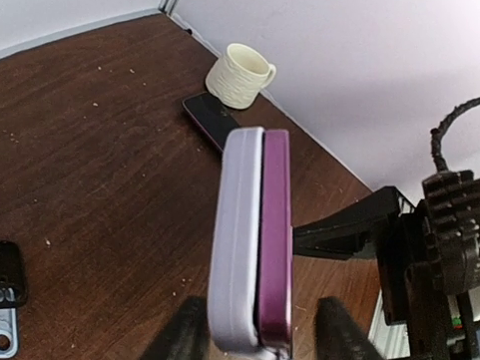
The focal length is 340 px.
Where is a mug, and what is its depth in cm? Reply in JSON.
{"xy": [240, 73], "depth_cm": 57.1}
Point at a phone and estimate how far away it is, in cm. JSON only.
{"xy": [212, 116], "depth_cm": 55.8}
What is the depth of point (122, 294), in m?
0.312
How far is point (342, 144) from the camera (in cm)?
73.9
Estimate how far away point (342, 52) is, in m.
0.654
